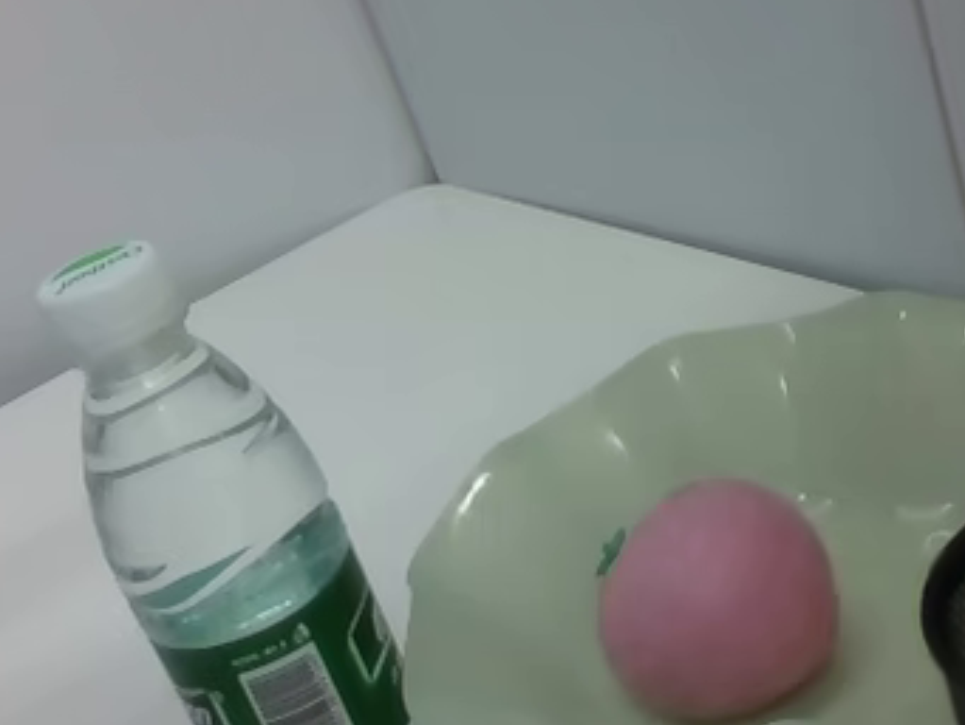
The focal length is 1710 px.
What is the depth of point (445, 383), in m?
0.72
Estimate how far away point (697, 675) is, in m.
0.45
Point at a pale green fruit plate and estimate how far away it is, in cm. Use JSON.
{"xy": [929, 397], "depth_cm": 52.2}
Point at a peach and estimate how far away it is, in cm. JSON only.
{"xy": [711, 598], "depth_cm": 44.5}
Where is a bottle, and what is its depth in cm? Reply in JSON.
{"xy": [236, 598], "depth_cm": 43.4}
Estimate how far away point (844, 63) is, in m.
0.62
